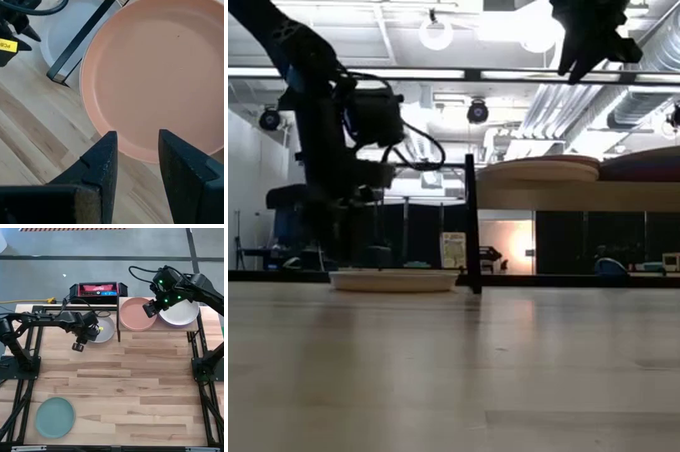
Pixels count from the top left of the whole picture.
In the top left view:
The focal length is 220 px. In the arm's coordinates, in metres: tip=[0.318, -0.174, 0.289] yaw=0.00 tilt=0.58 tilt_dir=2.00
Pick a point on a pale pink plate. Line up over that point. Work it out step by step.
Pale pink plate: pixel (171, 68)
Where the gripper would land: (167, 138)
Offset right in the picture ≈ 0.015 m
Offset up in the picture ≈ 0.081 m
Picture right, in the arm's axes = (cos(yaw), sin(yaw)) = (cos(0.00), sin(0.00)) = (1.000, 0.000)
Picture up, in the arm's axes = (-sin(yaw), cos(yaw)) = (0.000, 1.000)
Move = offset right × picture right + offset up × picture up = 0.015 × (1.000, 0.000) + 0.081 × (0.000, 1.000) = (0.015, 0.081) m
Target = tip + move = (0.318, -0.174) + (0.015, 0.081) = (0.333, -0.093) m
Length of the move = √(0.015² + 0.081²) = 0.082 m
Lined up before moving (within 0.02 m)? 0.082 ≥ 0.02, so no
